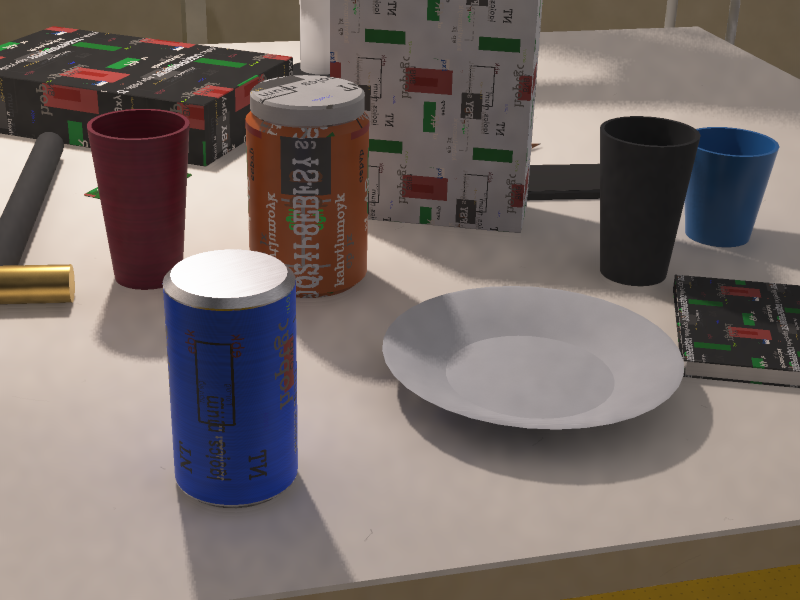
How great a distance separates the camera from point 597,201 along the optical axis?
1.057 m

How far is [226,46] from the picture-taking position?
1492mm

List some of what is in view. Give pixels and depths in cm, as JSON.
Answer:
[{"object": "plate", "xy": [533, 357], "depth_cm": 79.3}]

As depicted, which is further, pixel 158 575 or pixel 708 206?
pixel 708 206

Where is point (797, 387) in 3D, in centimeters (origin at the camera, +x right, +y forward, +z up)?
(24.9, 77.4, -5.5)

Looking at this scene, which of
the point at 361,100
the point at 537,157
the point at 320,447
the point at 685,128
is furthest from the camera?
the point at 537,157

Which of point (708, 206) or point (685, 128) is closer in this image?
point (685, 128)

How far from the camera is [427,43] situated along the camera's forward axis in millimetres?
935

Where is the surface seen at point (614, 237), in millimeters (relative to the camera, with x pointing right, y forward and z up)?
(155, 893, 45)

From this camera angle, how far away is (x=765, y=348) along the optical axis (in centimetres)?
79.5

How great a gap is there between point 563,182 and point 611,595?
771mm

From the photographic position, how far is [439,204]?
38.97 inches

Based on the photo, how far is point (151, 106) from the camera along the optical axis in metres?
1.103

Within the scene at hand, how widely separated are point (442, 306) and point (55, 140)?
1.487 ft

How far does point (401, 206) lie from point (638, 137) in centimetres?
19.9

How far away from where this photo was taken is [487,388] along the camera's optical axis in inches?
29.75

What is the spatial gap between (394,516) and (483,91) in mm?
412

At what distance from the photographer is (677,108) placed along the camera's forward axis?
1310 mm
